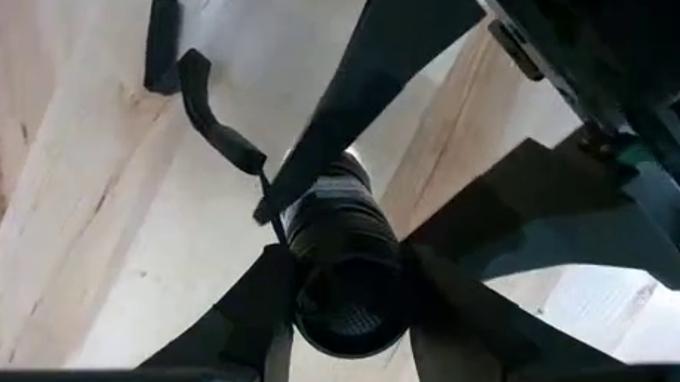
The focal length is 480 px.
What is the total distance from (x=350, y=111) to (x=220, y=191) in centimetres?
10.3

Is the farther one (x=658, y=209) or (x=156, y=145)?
(x=156, y=145)

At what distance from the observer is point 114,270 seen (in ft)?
0.668

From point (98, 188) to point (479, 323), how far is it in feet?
0.579

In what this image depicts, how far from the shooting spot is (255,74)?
20.1 cm

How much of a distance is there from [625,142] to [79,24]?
0.194 meters

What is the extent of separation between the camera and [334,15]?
203 millimetres

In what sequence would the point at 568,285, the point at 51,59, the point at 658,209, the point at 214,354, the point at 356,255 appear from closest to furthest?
the point at 214,354
the point at 356,255
the point at 658,209
the point at 51,59
the point at 568,285

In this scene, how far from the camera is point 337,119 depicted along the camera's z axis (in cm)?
12.2

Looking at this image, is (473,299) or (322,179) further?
(322,179)

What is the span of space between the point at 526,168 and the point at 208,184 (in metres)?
0.130

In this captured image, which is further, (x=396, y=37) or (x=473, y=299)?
(x=396, y=37)

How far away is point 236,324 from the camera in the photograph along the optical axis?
68 millimetres

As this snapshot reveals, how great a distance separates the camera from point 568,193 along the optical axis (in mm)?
123

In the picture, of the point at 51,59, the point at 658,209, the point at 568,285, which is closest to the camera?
the point at 658,209

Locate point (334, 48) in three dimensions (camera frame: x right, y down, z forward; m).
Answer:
(-0.003, -0.061, 0.205)

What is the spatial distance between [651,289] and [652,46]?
18.8 cm

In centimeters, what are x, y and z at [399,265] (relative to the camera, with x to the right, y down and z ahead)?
(1.2, 1.5, 9.7)

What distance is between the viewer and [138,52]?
192 millimetres

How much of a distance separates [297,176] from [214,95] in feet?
0.291

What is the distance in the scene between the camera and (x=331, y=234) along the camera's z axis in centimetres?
10.1

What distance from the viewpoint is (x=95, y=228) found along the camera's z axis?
0.199 m

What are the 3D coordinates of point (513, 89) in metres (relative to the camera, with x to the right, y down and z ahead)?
(0.078, -0.046, 0.221)
